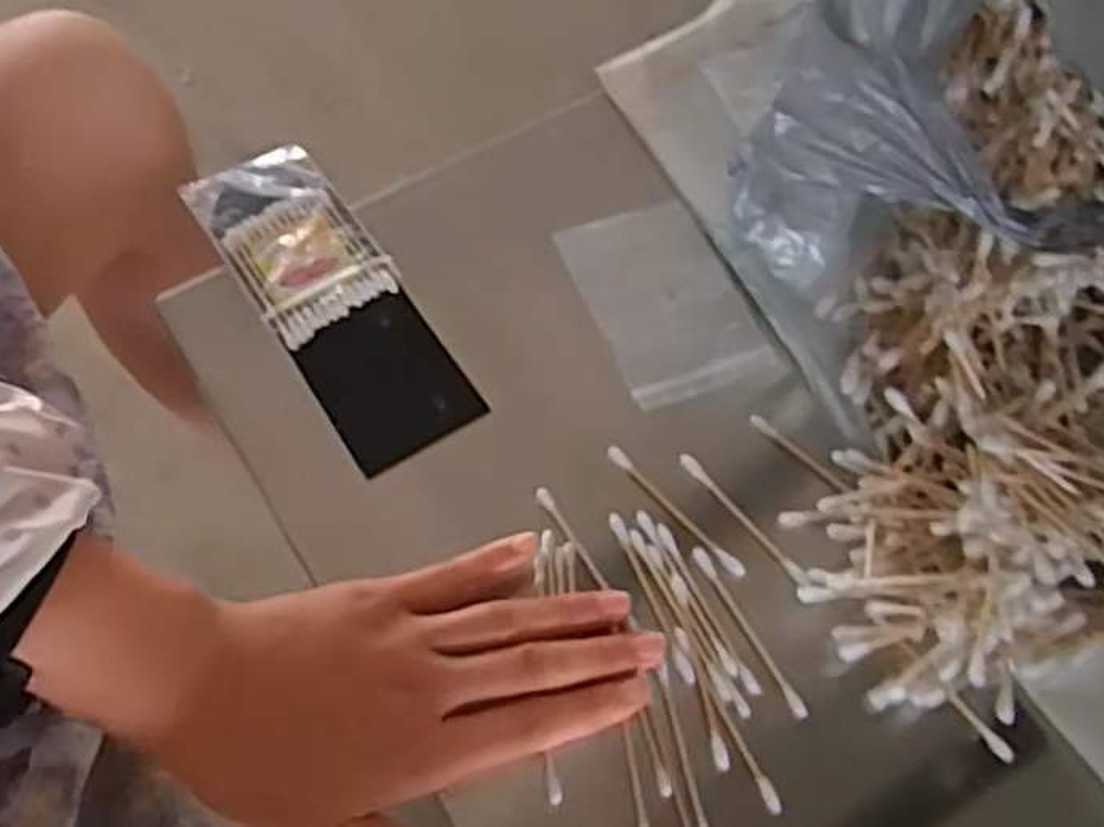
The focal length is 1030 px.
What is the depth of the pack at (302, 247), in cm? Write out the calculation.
Endpoints: (244, 162), (347, 316)
Real size ≈ 8.7 cm
Size in the image = √((347 − 244)² + (316 − 162)²) = 185 px
Distance = focal length × real size ÷ size in the image = 1030 × 8.7 ÷ 185 = 48.4 cm
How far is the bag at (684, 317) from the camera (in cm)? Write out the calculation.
Endpoints: (625, 212), (717, 391)
Real size ≈ 9.2 cm
Size in the image = √((717 − 625)² + (391 − 212)²) = 201 px
Distance = focal length × real size ÷ size in the image = 1030 × 9.2 ÷ 201 = 47.1 cm
